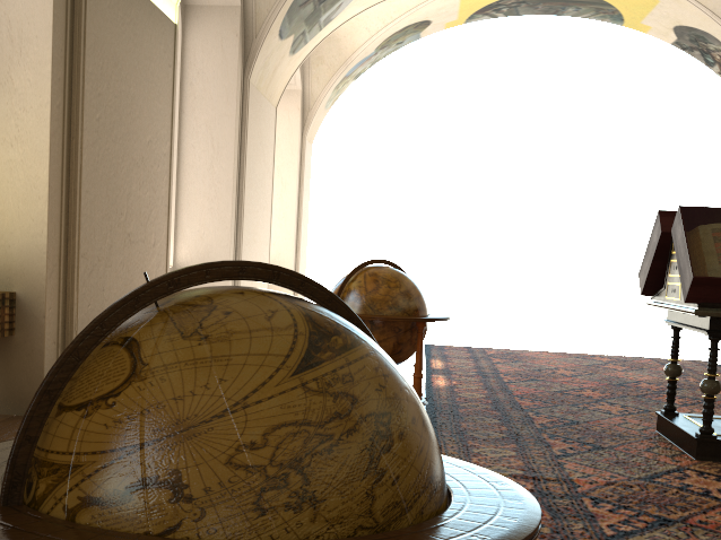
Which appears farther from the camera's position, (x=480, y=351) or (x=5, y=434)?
(x=480, y=351)

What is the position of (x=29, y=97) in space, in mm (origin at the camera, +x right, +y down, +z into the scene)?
(-2670, -1393, 8049)

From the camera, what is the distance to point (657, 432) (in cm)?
906

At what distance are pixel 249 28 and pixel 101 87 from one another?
7479 mm

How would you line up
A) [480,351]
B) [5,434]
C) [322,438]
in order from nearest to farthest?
[322,438] < [5,434] < [480,351]

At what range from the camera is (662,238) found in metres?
8.68

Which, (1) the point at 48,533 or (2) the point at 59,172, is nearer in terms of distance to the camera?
(1) the point at 48,533

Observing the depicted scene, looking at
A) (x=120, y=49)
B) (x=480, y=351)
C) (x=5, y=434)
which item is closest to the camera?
(x=5, y=434)

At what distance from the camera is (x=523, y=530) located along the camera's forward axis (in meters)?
1.82

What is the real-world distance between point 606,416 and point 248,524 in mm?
8683

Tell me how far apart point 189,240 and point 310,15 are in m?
4.70

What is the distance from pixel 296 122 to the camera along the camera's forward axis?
23.7 metres

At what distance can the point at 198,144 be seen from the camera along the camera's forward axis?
627 inches

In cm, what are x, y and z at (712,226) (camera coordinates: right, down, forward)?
(267, -32, 792)

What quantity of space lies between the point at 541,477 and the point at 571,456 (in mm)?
922

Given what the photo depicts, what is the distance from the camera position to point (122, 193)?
9760 mm

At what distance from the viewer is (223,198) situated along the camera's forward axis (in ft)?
52.2

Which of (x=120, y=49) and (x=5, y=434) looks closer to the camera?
(x=5, y=434)

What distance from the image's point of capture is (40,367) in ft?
26.5

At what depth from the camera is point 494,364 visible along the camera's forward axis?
14291 millimetres

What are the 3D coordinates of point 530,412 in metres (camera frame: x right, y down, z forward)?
(1.65, 1.39, 9.80)

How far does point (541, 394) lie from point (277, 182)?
13.6 meters

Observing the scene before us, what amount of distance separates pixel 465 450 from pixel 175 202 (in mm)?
9399
